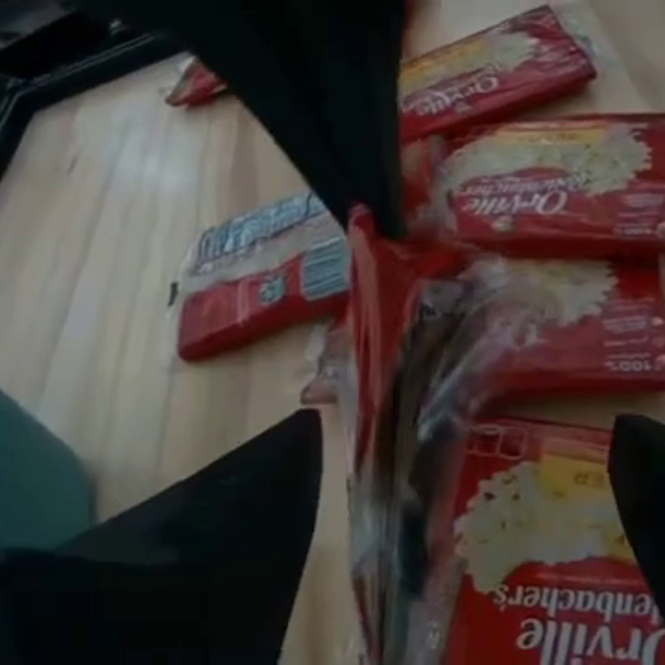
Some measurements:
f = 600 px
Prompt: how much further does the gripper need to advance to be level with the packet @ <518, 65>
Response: 0.326 meters

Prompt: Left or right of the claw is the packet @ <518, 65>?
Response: Right

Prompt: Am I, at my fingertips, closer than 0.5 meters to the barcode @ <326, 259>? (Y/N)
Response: Y

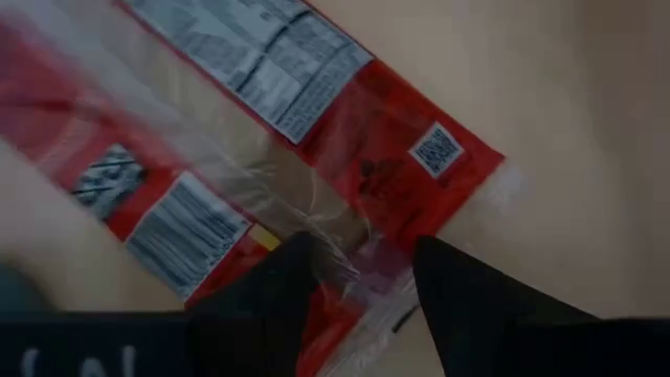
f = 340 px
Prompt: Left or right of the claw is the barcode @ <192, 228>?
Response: Left

